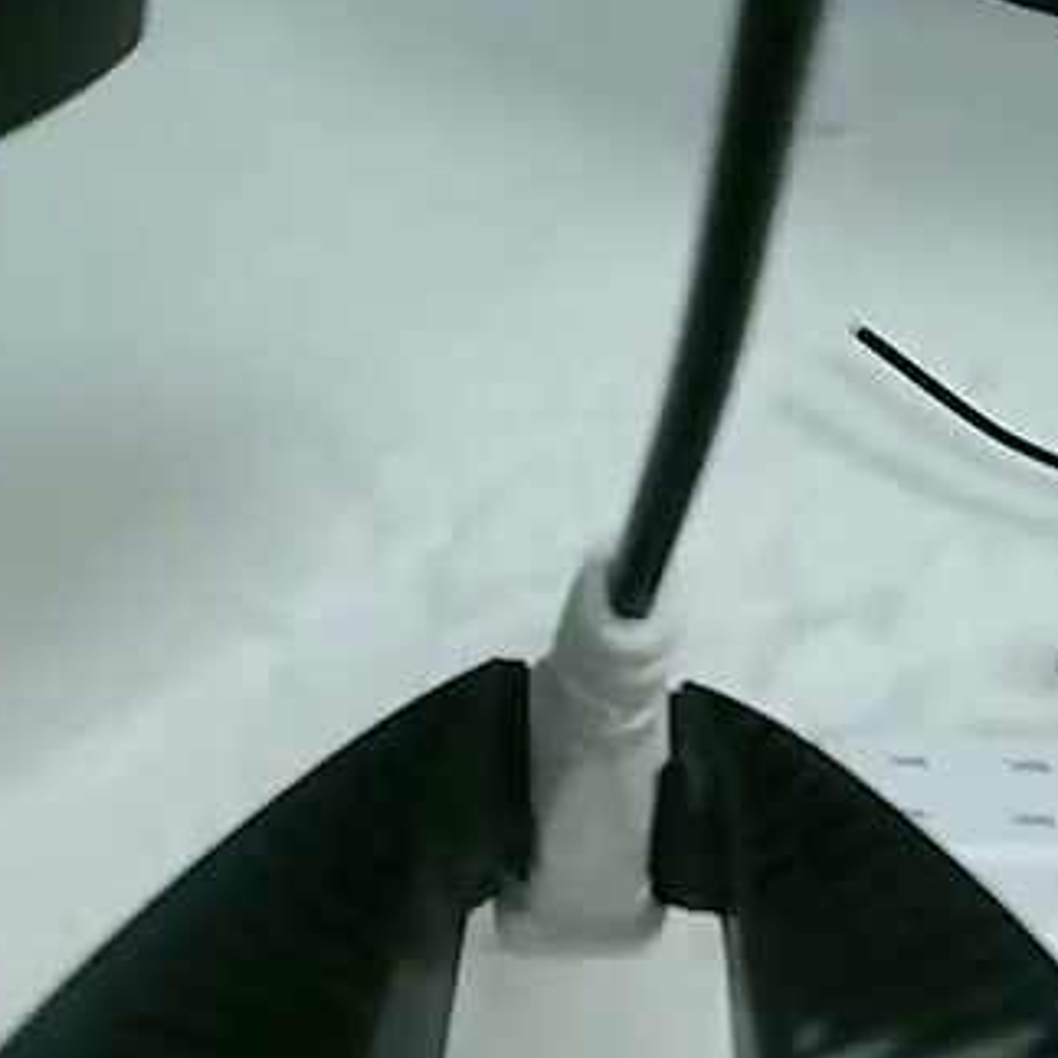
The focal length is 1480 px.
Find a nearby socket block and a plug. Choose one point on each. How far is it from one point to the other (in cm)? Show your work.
Nearby socket block: pixel (981, 800), depth ≈ 27.7 cm
Plug: pixel (594, 800), depth ≈ 13.0 cm
Offset across the image ≈ 7.7 cm
Depth offset = 27.7 - 13.0 = 14.7 cm
Distance = sqrt(offset across the image^2 + depth offset^2) = sqrt(7.7^2 + 14.7^2) = 16.6 cm
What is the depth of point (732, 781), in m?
0.12
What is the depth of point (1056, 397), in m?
0.38
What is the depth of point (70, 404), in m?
0.41
